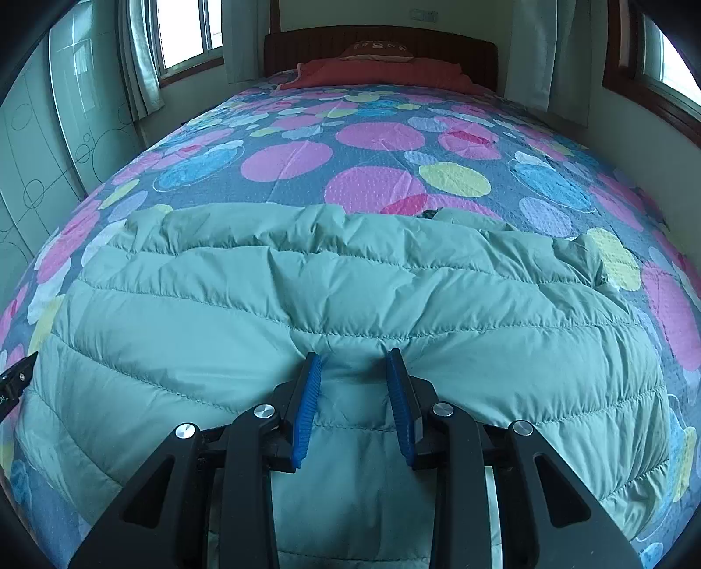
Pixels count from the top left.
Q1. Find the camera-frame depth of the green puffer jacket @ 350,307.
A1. 0.130 m

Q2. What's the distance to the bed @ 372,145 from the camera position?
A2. 0.373 m

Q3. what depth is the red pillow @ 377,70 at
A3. 0.940 m

